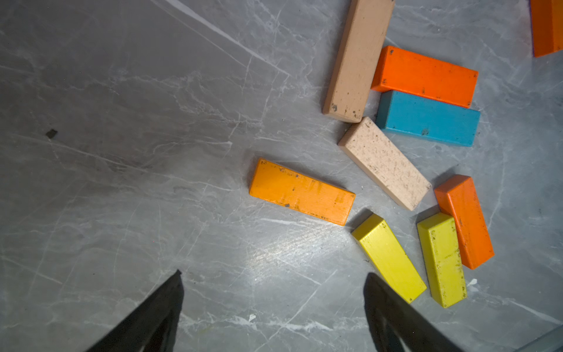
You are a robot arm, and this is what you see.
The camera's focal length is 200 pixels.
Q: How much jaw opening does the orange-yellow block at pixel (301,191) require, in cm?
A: About 2.7 centimetres, judging by the image.
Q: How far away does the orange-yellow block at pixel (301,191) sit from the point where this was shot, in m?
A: About 0.158 metres from the camera.
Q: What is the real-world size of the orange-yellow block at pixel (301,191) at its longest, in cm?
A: I'd guess 8.6 centimetres.
